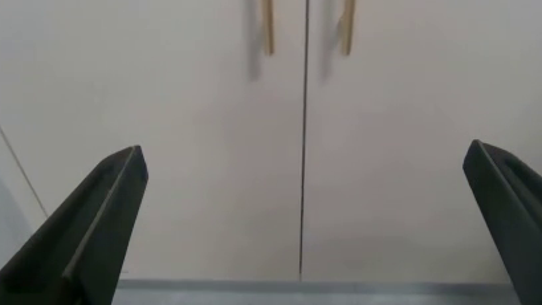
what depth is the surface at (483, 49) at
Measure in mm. 481 millimeters
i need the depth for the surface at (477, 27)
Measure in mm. 465 millimeters
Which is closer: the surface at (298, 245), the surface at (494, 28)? the surface at (494, 28)
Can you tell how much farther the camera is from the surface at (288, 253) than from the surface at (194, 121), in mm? 167 millimeters
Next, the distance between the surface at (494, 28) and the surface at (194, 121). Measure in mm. 365 millimeters
